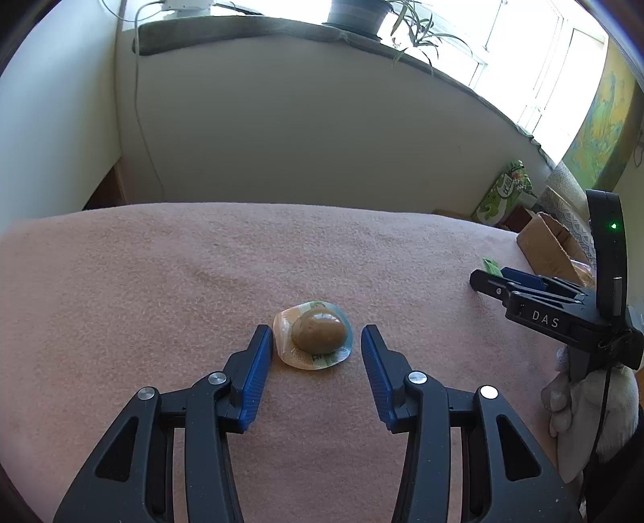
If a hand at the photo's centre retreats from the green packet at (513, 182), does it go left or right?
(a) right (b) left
b
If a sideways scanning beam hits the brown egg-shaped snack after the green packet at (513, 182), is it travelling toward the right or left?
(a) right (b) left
b
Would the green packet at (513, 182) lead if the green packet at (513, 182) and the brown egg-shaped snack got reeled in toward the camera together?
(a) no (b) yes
a
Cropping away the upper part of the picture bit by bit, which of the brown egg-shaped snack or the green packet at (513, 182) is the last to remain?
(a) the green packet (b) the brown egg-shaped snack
b
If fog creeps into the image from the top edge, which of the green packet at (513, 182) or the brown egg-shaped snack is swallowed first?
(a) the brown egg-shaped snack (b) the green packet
b
